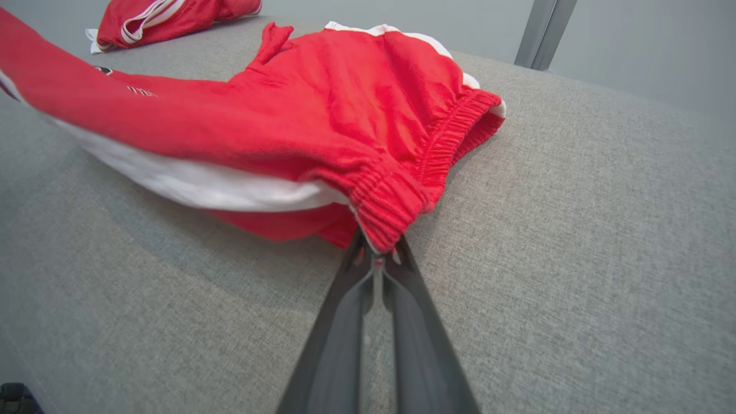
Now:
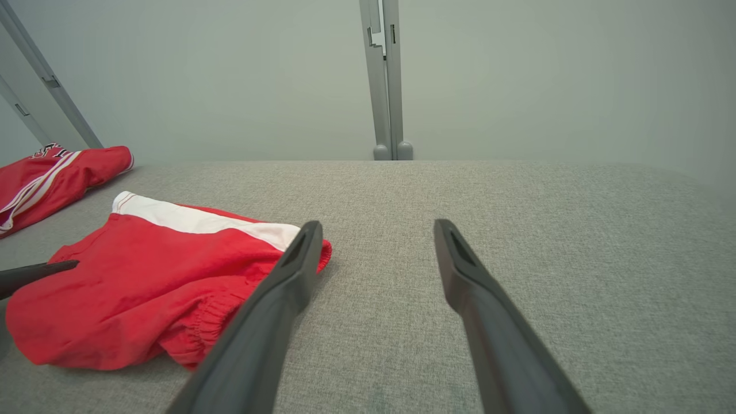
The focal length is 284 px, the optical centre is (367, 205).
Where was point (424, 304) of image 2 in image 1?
[634, 237]
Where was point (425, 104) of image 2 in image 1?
[600, 27]
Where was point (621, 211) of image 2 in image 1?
out of view
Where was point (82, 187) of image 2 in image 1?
[211, 16]
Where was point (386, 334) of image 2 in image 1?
[585, 254]
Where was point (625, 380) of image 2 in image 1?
out of view
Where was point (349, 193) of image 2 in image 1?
[520, 90]
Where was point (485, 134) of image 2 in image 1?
[658, 88]
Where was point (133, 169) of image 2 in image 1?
[259, 16]
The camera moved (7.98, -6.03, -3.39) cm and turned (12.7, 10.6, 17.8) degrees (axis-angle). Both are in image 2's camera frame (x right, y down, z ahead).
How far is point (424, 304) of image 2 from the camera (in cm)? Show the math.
Same point in image 1: (634, 237)
Lens distortion: too large to triangulate
Estimated depth ≈ 20.6 cm
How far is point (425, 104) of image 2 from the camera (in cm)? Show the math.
Same point in image 1: (600, 27)
Lens distortion: too large to triangulate
Estimated depth ≈ 62.4 cm
